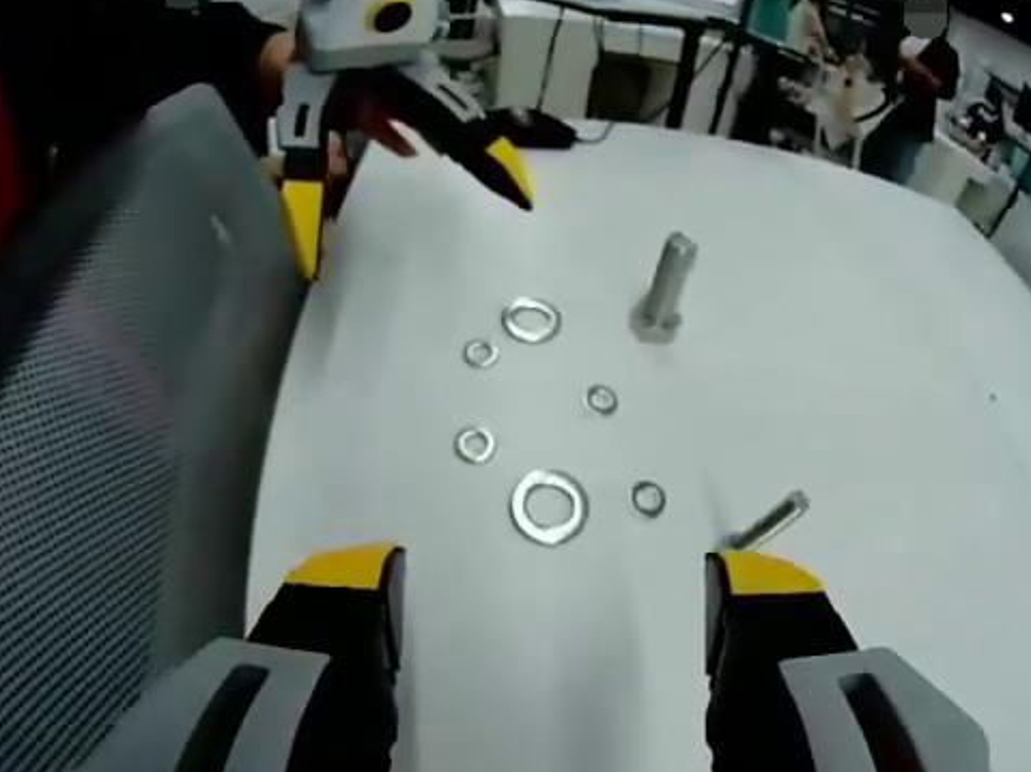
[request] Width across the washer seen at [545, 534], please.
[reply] 3 centimetres.
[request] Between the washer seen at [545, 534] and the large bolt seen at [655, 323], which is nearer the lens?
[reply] The washer.
